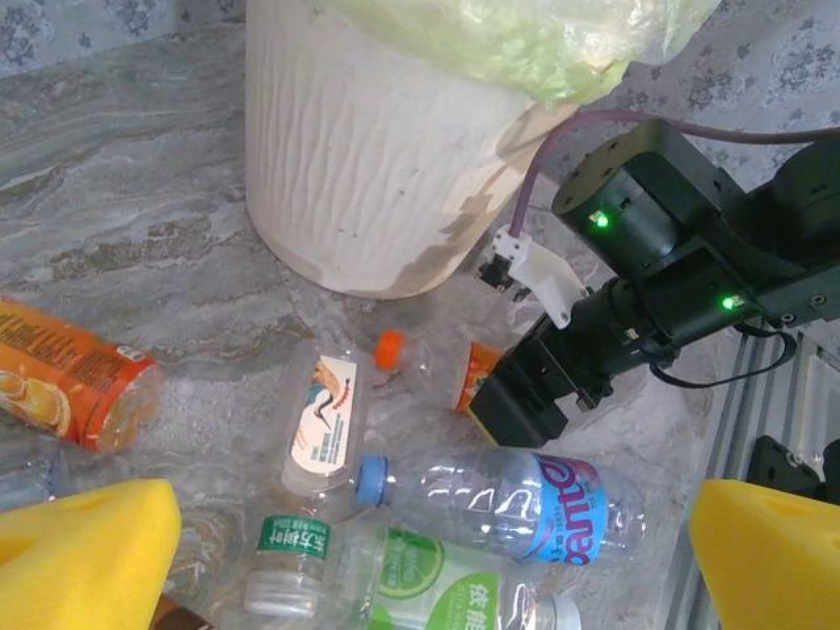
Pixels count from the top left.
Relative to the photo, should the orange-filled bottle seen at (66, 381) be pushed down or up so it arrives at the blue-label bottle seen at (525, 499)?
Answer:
down
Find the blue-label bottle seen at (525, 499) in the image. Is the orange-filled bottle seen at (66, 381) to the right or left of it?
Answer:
left
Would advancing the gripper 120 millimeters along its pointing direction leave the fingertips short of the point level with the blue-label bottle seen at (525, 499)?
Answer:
yes
